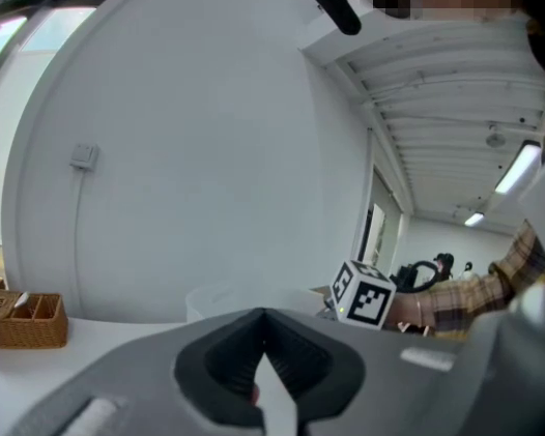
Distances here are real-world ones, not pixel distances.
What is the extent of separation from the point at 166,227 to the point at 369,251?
3.10 metres

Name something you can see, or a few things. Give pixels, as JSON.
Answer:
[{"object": "basket", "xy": [12, 320]}]

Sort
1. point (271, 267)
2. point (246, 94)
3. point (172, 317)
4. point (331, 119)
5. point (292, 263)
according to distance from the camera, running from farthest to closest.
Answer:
1. point (331, 119)
2. point (292, 263)
3. point (271, 267)
4. point (246, 94)
5. point (172, 317)

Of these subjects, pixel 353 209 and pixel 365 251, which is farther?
pixel 365 251

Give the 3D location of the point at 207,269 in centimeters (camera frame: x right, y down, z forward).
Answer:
(-28.6, 22.9, 63.0)

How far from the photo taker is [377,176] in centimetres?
236.1

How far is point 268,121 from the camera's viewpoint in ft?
2.49

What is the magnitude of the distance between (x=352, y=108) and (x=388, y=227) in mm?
2917

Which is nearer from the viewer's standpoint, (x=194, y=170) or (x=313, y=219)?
(x=194, y=170)

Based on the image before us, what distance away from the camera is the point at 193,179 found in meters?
0.57

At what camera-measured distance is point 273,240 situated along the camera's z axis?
0.85 metres

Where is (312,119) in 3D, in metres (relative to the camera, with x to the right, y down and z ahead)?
(0.274, -0.658, 0.966)

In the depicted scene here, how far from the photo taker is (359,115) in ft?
4.67

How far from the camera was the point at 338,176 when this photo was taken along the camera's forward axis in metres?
1.21

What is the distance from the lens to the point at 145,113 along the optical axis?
16.49 inches

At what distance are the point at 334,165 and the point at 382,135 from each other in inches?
44.20

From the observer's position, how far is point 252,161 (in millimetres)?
724

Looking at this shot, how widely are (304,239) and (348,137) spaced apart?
1.03 m
